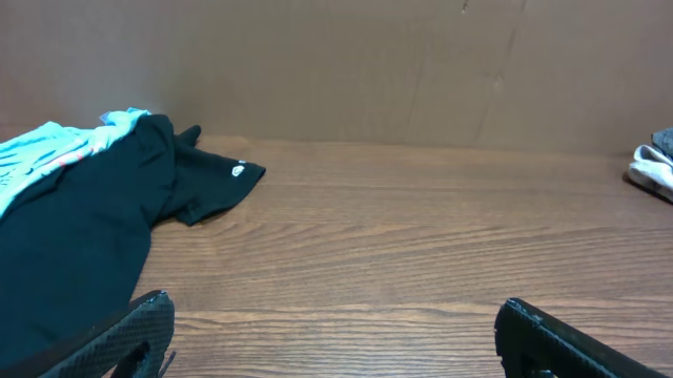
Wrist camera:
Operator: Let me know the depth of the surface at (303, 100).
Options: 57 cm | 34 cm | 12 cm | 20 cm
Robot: 57 cm
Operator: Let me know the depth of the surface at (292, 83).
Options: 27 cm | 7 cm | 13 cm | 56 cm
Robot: 56 cm
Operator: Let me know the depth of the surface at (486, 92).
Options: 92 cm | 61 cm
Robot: 61 cm
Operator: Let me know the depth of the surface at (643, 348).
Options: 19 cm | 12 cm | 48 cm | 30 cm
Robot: 30 cm
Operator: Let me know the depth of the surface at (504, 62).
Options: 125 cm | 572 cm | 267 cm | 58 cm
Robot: 58 cm
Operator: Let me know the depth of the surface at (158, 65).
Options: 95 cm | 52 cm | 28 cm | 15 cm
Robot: 52 cm
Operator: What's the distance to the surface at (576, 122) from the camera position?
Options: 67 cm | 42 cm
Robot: 67 cm
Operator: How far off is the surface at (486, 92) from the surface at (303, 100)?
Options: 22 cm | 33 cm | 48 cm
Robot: 33 cm
